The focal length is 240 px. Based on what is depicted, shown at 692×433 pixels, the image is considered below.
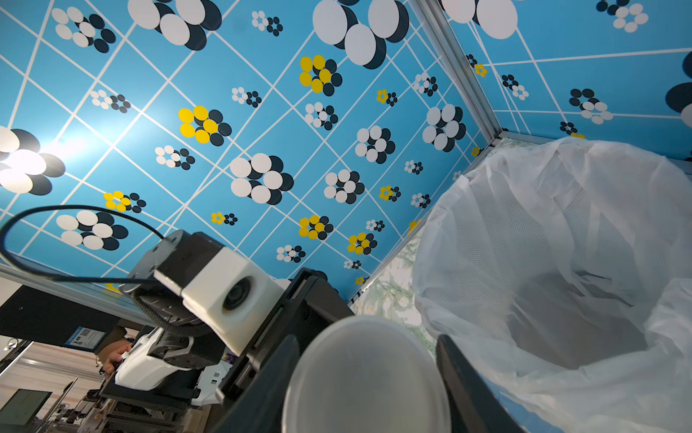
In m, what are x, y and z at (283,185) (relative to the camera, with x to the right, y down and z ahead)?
(-0.199, -0.064, 0.631)

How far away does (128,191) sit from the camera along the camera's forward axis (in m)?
0.533

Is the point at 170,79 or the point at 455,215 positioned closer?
the point at 455,215

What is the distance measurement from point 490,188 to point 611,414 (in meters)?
0.220

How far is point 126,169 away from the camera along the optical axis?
51.7 cm

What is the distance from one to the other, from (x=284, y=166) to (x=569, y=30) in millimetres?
598

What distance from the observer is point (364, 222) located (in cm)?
74.7

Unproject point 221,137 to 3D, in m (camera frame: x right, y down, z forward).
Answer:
(-0.314, -0.159, 0.548)

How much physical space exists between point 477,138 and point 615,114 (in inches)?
13.28

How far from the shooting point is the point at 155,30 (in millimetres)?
453

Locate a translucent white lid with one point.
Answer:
(367,374)

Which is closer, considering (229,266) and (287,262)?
(229,266)

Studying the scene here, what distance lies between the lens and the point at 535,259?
1.282 feet

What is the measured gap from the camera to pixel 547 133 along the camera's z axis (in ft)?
1.948

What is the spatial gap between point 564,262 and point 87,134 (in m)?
0.891

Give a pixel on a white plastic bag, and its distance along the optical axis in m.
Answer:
[562, 244], 0.351 m

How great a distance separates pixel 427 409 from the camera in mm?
76

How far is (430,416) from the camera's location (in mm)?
75

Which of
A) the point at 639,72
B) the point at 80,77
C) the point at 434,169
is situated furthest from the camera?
the point at 434,169
